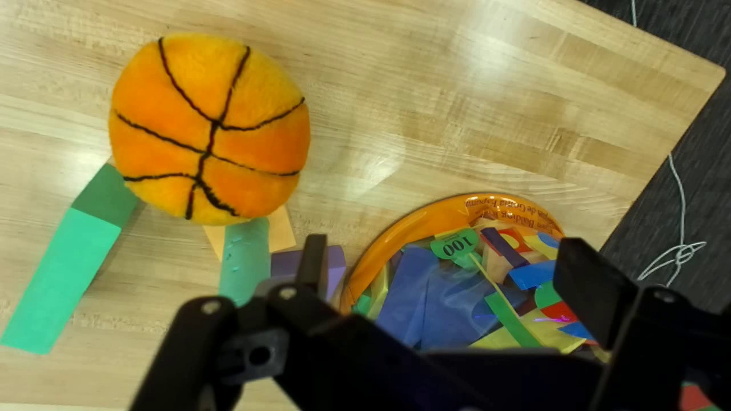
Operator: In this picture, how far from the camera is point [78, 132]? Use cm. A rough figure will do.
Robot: 34
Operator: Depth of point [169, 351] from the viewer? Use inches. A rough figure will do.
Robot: 4
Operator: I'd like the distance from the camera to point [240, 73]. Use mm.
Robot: 258
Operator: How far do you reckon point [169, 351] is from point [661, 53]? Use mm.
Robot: 479
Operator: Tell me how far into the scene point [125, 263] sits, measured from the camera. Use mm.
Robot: 407
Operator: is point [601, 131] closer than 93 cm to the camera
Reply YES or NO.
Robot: YES
